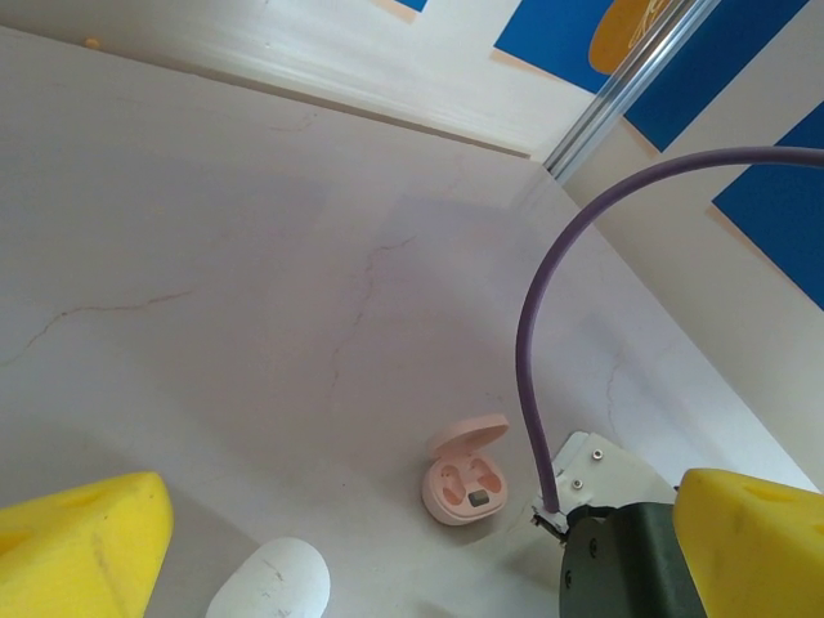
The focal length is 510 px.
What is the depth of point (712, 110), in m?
0.723
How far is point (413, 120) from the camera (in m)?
0.693
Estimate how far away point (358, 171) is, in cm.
52.7
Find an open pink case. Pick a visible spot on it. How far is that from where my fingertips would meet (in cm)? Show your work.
Where the fingertips would meet: at (421, 496), depth ~ 9.4 cm
Open pink case: at (466, 475), depth ~ 31.3 cm
Forward = object depth - fingertip depth = 31.3 - 9.4 = 21.9 cm
Right of the fingertips ~ 3.2 cm
Down from the fingertips ~ 6.9 cm
Straight-line distance = sqrt(forward**2 + right**2 + down**2) = sqrt(21.9**2 + 3.2**2 + 6.9**2) = 23.2 cm
